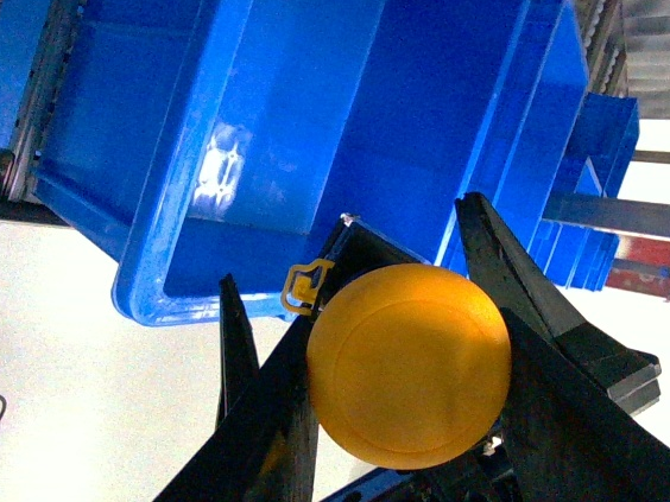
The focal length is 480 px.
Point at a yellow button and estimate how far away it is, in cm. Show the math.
Position in the image: (409, 361)
Edges: (409, 264), (409, 469)
Apparent span = 469 − 264 = 205 px
Physical span ≈ 3.5 cm
Depth = focal length × physical span / apparent span = 480 × 3.5 / 205 = 8.2 cm
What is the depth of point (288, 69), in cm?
46.9
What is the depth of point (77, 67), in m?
0.314
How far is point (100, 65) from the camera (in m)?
0.295
